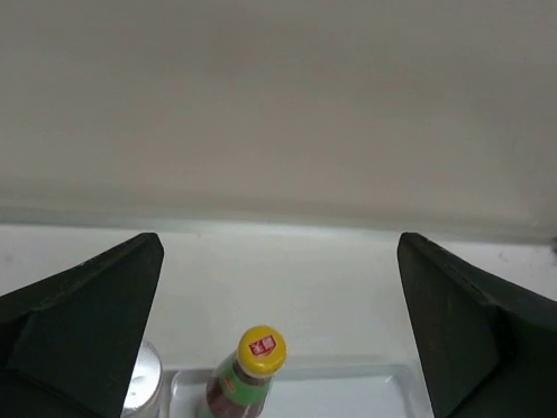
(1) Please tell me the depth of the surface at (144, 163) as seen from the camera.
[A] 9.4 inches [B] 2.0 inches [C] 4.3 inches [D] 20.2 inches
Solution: [D]
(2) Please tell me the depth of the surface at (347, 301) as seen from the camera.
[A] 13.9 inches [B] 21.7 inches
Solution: [B]
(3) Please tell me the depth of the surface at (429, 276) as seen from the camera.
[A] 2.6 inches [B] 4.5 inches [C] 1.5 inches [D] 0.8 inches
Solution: [B]
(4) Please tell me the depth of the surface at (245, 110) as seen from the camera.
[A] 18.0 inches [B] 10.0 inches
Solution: [A]
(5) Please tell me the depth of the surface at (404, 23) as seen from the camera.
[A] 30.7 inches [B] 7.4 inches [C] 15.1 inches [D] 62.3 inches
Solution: [C]
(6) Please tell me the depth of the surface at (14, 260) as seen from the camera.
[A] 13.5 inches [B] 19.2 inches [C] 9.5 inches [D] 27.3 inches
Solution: [B]
